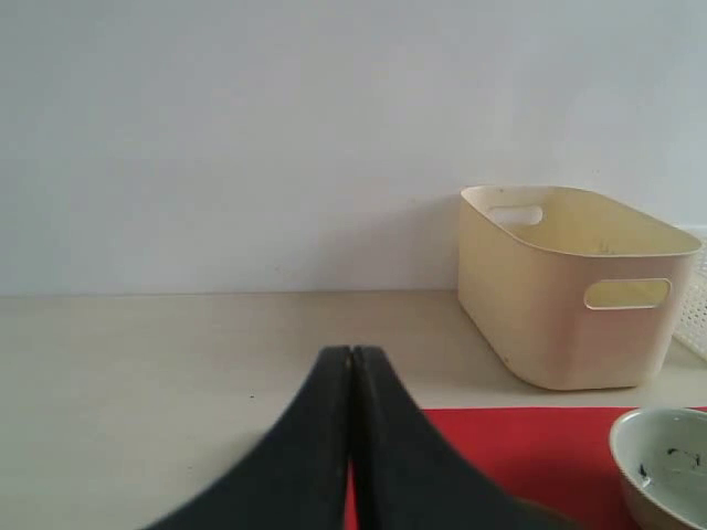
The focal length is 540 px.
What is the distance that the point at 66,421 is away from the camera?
454 mm

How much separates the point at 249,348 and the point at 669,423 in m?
0.378

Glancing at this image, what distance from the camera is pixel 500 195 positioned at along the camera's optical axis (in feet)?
2.149

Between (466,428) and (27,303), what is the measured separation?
20.73 inches

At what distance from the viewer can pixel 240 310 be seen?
64.4cm

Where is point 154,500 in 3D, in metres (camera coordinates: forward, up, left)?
(0.378, -0.179, 0.136)

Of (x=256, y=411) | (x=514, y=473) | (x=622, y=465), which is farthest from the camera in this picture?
(x=256, y=411)

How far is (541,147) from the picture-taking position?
25.59 inches

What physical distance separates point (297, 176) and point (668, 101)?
442 mm

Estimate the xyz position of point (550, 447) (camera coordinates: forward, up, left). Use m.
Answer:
(0.422, -0.160, -0.153)

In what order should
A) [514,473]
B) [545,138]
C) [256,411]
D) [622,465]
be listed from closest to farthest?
1. [622,465]
2. [514,473]
3. [256,411]
4. [545,138]

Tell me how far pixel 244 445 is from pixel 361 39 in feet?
1.381

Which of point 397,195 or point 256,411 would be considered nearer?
point 256,411

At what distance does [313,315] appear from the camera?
641 millimetres

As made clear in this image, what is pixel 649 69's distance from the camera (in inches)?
24.57

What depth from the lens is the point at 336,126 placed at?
0.621 meters

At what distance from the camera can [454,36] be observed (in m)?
0.594

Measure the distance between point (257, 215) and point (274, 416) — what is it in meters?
0.266

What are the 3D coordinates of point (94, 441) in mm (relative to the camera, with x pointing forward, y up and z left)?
(432, -158, 202)

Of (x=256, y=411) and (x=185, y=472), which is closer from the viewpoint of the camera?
(x=185, y=472)

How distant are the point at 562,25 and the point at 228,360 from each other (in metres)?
0.503

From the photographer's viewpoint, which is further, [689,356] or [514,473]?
[689,356]

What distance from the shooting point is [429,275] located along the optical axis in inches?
27.70
